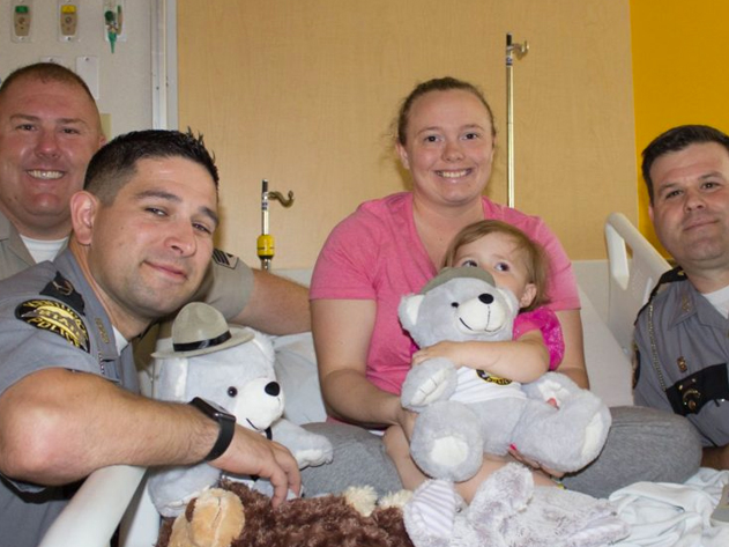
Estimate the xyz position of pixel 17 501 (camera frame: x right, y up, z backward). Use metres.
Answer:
(-0.62, -0.41, -1.60)

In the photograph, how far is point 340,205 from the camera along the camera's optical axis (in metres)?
4.01

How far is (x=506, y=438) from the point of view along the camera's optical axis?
1688mm

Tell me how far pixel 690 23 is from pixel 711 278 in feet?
6.83

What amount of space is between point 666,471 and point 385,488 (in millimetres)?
620

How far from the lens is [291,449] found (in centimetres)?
170

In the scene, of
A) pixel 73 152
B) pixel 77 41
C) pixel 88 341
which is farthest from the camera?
pixel 77 41

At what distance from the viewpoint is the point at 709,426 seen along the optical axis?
2297 millimetres

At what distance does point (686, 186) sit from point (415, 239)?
775mm

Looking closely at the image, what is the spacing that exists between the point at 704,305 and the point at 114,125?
8.59 ft

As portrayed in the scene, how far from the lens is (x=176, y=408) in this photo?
4.63 ft

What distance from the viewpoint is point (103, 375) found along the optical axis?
1454 mm

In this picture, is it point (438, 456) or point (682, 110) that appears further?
point (682, 110)

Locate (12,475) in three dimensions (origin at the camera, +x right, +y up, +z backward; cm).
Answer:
(-50, -29, -127)

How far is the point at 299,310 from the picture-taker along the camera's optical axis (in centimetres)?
259

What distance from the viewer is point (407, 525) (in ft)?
4.41

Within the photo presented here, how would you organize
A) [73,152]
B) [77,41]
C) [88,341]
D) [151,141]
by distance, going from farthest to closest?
[77,41]
[73,152]
[151,141]
[88,341]

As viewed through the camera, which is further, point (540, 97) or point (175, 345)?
point (540, 97)

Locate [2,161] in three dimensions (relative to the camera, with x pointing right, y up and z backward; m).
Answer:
(-1.05, 0.33, -2.59)

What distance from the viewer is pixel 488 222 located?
2005 millimetres

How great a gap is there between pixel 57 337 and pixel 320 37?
9.54 feet

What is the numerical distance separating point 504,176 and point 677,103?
0.87m

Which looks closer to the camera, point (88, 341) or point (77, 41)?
point (88, 341)
